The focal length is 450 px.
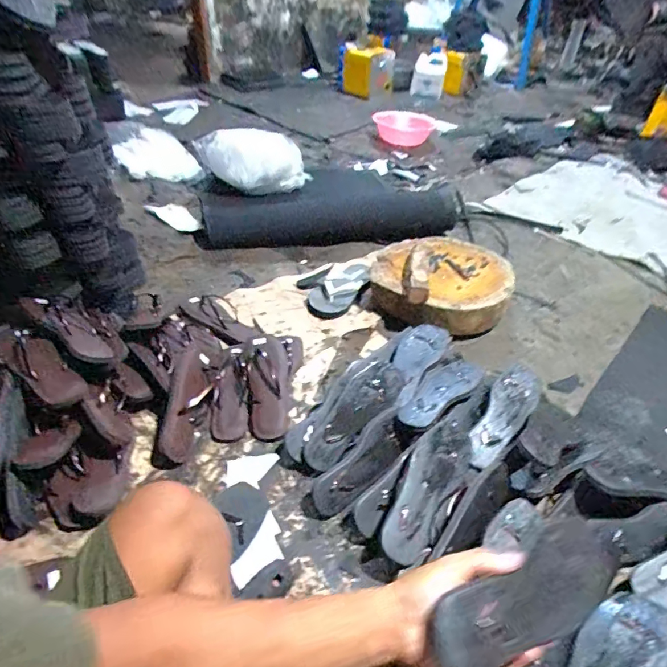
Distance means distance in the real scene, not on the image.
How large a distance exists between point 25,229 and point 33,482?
48.1cm

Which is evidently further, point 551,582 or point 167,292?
point 167,292

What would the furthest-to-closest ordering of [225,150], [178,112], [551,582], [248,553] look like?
[178,112], [225,150], [248,553], [551,582]

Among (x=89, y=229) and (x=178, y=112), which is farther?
(x=178, y=112)

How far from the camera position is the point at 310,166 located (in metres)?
2.08

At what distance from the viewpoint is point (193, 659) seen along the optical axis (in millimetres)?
328

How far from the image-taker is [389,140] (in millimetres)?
2279

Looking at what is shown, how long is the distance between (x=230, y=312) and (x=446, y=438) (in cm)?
61.9

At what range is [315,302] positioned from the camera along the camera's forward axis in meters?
1.15

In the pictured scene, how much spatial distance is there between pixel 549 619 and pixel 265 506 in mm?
406

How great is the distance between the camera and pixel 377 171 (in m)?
1.94

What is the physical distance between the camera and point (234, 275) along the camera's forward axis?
4.045 ft

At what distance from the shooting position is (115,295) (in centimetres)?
98.9

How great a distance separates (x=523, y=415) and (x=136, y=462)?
68.2 centimetres

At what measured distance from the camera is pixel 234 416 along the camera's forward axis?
0.83m

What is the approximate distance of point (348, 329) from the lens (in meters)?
1.09

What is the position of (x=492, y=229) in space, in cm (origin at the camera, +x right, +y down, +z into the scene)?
(52.8, -33.8, 151.7)

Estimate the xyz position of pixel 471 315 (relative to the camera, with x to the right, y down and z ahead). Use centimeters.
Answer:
(30.9, -3.8, 101.1)

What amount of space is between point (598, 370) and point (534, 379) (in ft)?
0.84

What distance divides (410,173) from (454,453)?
5.041ft

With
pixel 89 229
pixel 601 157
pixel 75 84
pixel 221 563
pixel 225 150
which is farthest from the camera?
pixel 601 157

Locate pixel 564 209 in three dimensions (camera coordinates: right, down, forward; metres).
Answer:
(0.818, -0.433, 1.628)
